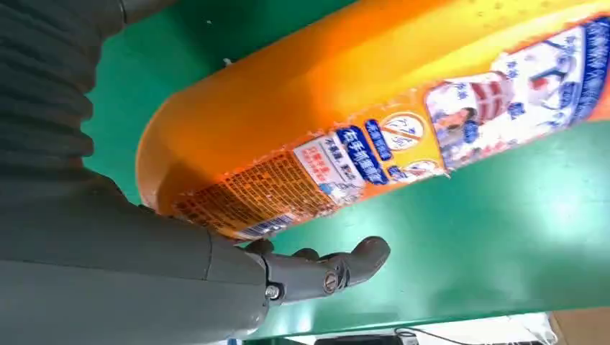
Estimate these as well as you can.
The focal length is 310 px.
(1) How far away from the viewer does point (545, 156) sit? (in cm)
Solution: around 22.0cm
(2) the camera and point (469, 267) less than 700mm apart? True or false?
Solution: true
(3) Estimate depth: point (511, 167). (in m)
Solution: around 0.230m
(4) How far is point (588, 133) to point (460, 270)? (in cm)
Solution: around 26.3cm
